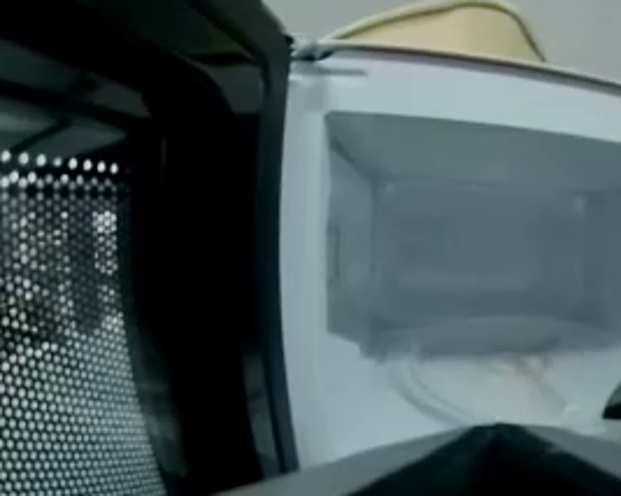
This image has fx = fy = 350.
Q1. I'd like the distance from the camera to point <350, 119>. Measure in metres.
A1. 0.166 metres

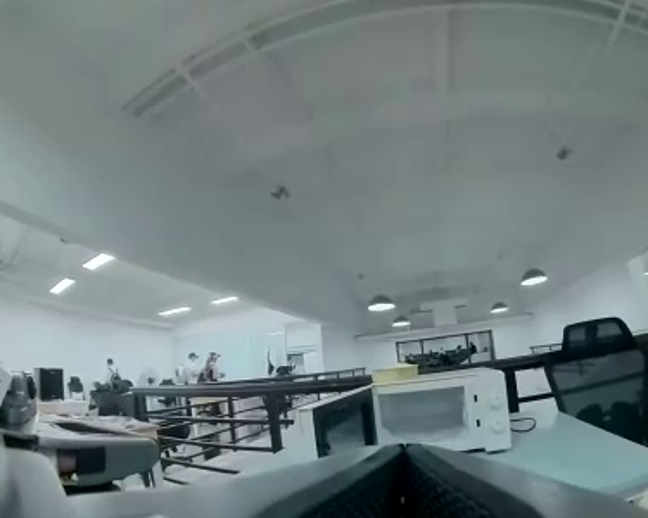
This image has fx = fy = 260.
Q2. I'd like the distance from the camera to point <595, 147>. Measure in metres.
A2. 2.311 metres

